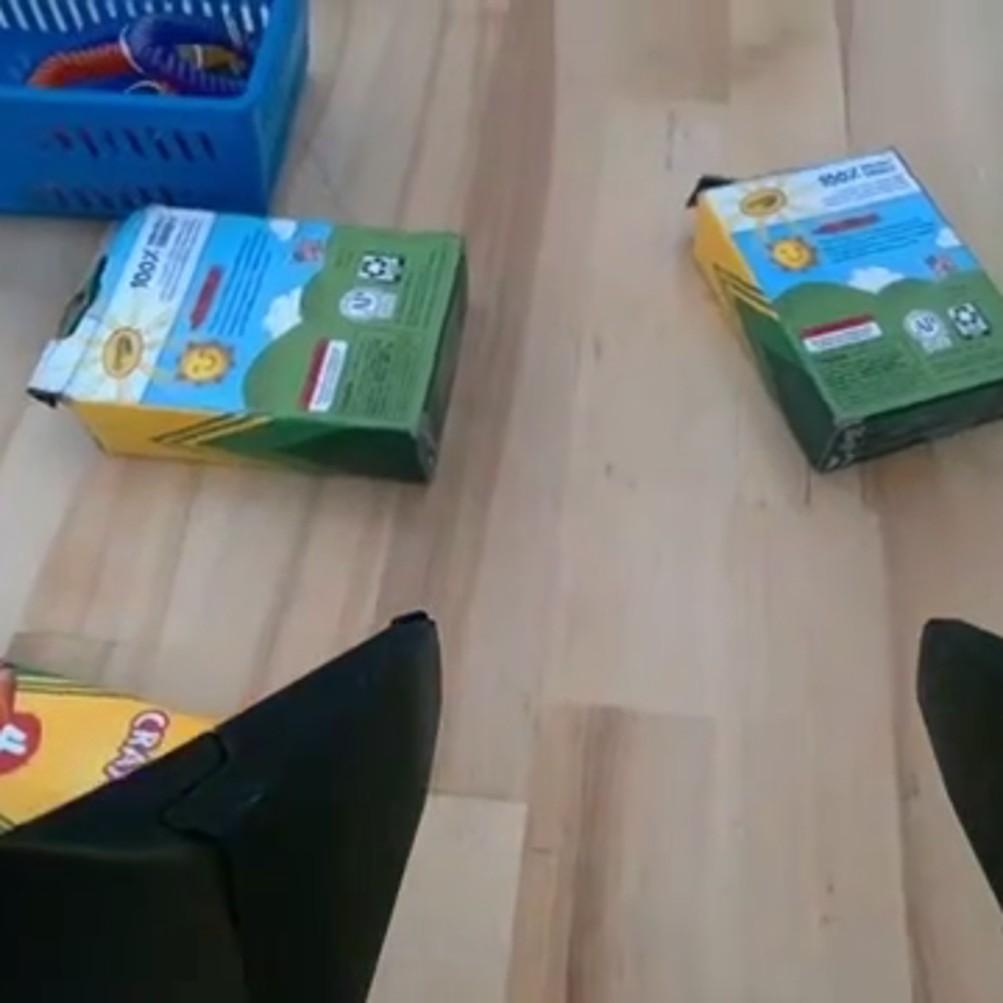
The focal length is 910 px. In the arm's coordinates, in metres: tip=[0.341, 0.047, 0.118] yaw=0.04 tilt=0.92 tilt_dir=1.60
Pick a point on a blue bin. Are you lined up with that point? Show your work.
Blue bin: at (37, 165)
Where the gripper would land if lowered vertically: (650, 874)
Gap right in the image ≈ -0.185 m
Gap up in the image ≈ 0.197 m
Image right, in the arm's axes = (cos(yaw), sin(yaw)) = (cos(0.04), sin(0.04)) = (0.999, 0.040)
Image up, in the arm's axes = (-sin(yaw), cos(yaw)) = (-0.040, 0.999)
Move = gap right · image right + gap up · image up = -0.185 · (0.999, 0.040) + 0.197 · (-0.040, 0.999) = (-0.193, 0.189) m
Goal = tip + move = (0.341, 0.047) + (-0.193, 0.189) = (0.148, 0.236) m
Length of the move = √((-0.193)² + 0.189²) = 0.270 m
Lined up (within 0.02 m)? 0.270 ≥ 0.02, so no
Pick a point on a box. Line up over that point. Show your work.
Box: at (898, 358)
Where the gripper would land if lowered vertically: (650, 874)
Gap right in the image ≈ 0.074 m
Gap up in the image ≈ 0.134 m
Image right, in the arm's axes = (cos(yaw), sin(yaw)) = (cos(0.04), sin(0.04)) = (0.999, 0.040)
Image up, in the arm's axes = (-sin(yaw), cos(yaw)) = (-0.040, 0.999)
Move = gap right · image right + gap up · image up = 0.074 · (0.999, 0.040) + 0.134 · (-0.040, 0.999) = (0.069, 0.137) m
Goal = tip + move = (0.341, 0.047) + (0.069, 0.137) = (0.410, 0.184) m
Length of the move = √(0.069² + 0.137²) = 0.153 m
Lined up to begin with (within 0.02 m)? 0.153 ≥ 0.02, so no
